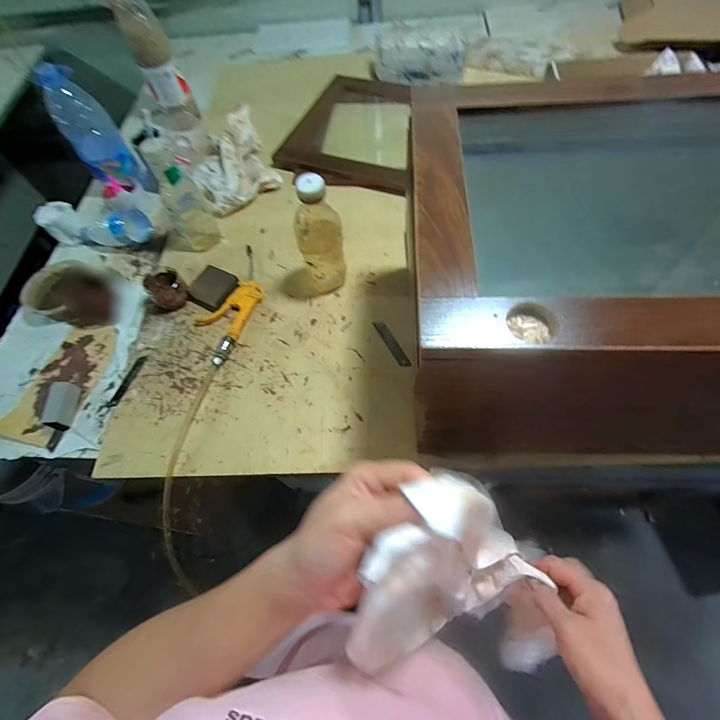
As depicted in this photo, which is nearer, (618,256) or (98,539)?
(618,256)

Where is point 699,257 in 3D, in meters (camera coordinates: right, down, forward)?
(0.268, -0.081, 0.299)

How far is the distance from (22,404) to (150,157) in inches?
17.91

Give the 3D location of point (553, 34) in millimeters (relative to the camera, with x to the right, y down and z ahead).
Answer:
(535, -898, 1044)

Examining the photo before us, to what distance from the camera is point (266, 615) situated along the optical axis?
0.876 feet

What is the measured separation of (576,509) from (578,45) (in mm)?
1370

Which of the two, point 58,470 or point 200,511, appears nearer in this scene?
point 58,470

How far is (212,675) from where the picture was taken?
0.861ft

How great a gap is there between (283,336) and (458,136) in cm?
39.7

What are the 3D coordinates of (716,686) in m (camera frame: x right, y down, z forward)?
(0.986, 0.902, 1.045)

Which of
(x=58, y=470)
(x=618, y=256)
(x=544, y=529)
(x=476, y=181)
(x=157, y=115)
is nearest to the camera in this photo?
(x=618, y=256)

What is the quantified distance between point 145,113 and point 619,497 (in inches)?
66.72

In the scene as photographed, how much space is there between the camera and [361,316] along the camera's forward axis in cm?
65.3

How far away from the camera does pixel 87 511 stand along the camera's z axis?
1.469 meters

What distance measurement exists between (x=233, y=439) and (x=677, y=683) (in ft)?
4.737

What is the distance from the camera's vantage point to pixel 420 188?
34.8 cm

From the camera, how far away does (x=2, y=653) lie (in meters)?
1.302

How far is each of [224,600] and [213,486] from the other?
123.5 centimetres

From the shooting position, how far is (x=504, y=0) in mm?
1152

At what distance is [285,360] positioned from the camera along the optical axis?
623 mm

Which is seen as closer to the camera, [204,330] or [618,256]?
[618,256]

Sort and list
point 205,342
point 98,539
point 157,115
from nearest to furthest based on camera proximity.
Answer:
point 205,342, point 157,115, point 98,539

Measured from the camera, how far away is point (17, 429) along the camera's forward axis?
0.623 m
